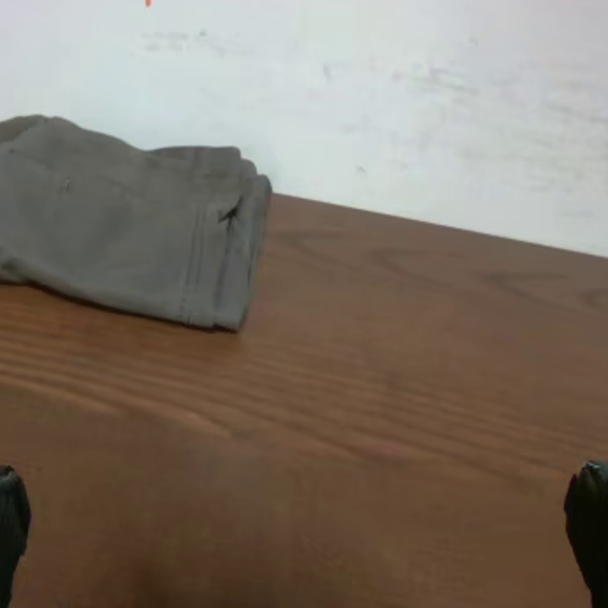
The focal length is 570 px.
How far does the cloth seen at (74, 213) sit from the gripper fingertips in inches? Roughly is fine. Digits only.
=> 15
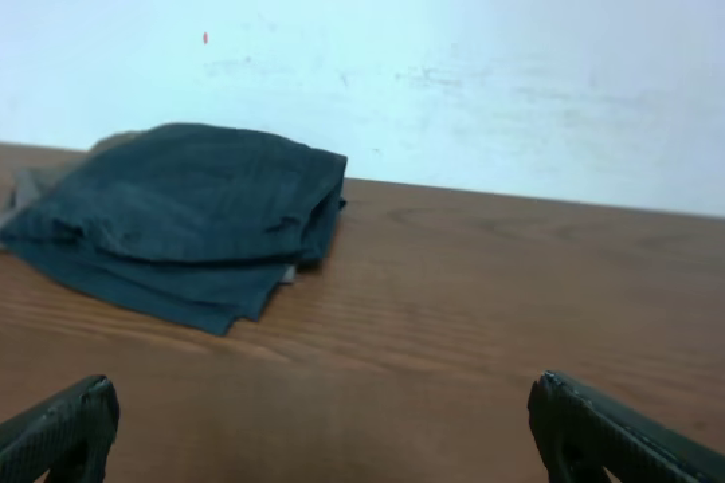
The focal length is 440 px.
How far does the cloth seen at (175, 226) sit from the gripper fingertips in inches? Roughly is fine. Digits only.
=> 12
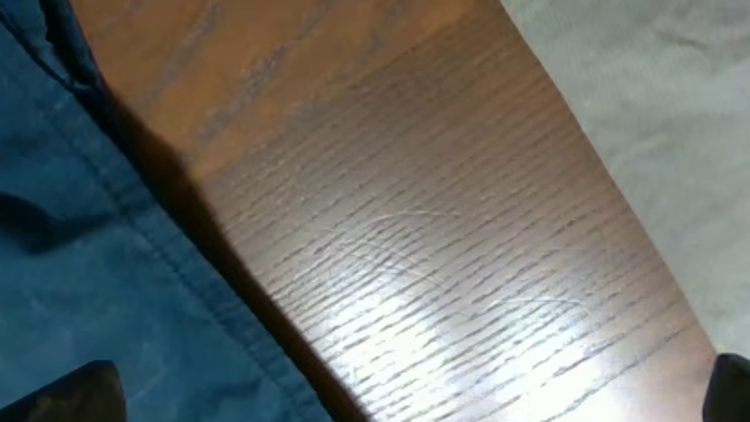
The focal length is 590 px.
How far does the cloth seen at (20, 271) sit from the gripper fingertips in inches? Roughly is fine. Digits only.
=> 8
